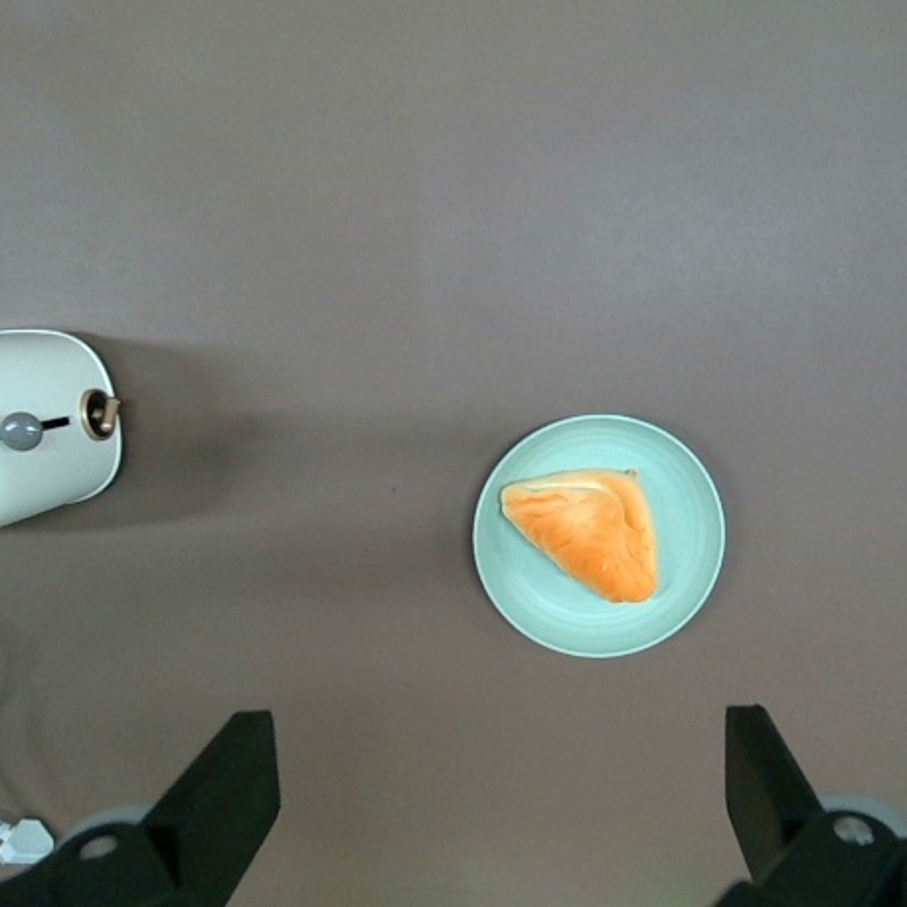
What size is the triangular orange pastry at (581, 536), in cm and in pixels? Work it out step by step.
True size ≈ 10.2 cm
Edges: (526, 536), (655, 536)
Size in the image = 655 − 526 = 129 px
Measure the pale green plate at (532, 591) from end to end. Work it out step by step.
True size ≈ 20.0 cm
Edges: (475, 536), (724, 536)
Size in the image = 724 − 475 = 249 px
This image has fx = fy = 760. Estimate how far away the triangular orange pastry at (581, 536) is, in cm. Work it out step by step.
Depth = focal length × true size ÷ size in the image = 760 × 10.2 ÷ 129 = 60.1 cm
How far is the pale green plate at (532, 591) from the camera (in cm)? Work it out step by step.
Depth = focal length × true size ÷ size in the image = 760 × 20.0 ÷ 249 = 61.0 cm
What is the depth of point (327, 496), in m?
0.62
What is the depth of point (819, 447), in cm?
61.7
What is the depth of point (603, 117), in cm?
57.8
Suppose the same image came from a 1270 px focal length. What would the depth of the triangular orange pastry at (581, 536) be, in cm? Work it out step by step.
Depth = focal length × true size ÷ size in the image = 1270 × 10.2 ÷ 129 = 100.4 cm
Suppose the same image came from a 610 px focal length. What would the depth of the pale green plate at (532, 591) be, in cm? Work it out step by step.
Depth = focal length × true size ÷ size in the image = 610 × 20.0 ÷ 249 = 49.0 cm
